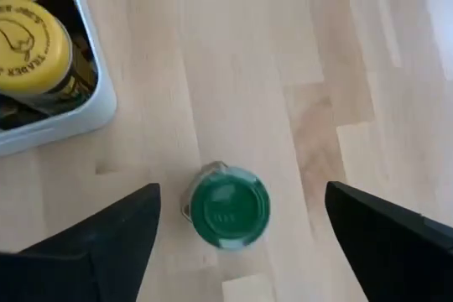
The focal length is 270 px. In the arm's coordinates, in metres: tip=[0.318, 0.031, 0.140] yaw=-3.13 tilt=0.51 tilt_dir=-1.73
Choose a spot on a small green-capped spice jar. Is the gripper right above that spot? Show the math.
Small green-capped spice jar: pixel (226, 198)
Spot straight below the gripper: (227, 194)
Error right in the image ~ -0.001 m
Error up in the image ~ -0.002 m
Image right, in the arm's axes = (cos(yaw), sin(yaw)) = (cos(-3.13), sin(-3.13)) = (-1.000, -0.012)
Image up, in the arm's axes = (-sin(yaw), cos(yaw)) = (0.012, -1.000)
Move = error right * image right + error up * image up = -0.001 * (-1.000, -0.012) + (-0.002) * (0.012, -1.000) = (0.001, 0.002) m
New position = tip + move = (0.318, 0.031) + (0.001, 0.002) = (0.319, 0.033) m
Distance to move = sqrt(0.001**2 + 0.002**2) = 0.002 m
Lined up (within 0.02 m)? 0.002 < 0.02, so yes
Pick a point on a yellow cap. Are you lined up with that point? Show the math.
Yellow cap: pixel (15, 40)
Spot straight below the gripper: (227, 194)
Error right in the image ~ -0.109 m
Error up in the image ~ 0.076 m
Image right, in the arm's axes = (cos(yaw), sin(yaw)) = (cos(-3.13), sin(-3.13)) = (-1.000, -0.012)
Image up, in the arm's axes = (-sin(yaw), cos(yaw)) = (0.012, -1.000)
Move = error right * image right + error up * image up = -0.109 * (-1.000, -0.012) + 0.076 * (0.012, -1.000) = (0.110, -0.075) m
New position = tip + move = (0.318, 0.031) + (0.110, -0.075) = (0.428, -0.044) m
Distance to move = sqrt(0.110**2 + (-0.075)**2) = 0.133 m
Lined up (within 0.02 m)? 0.133 >= 0.02, so no
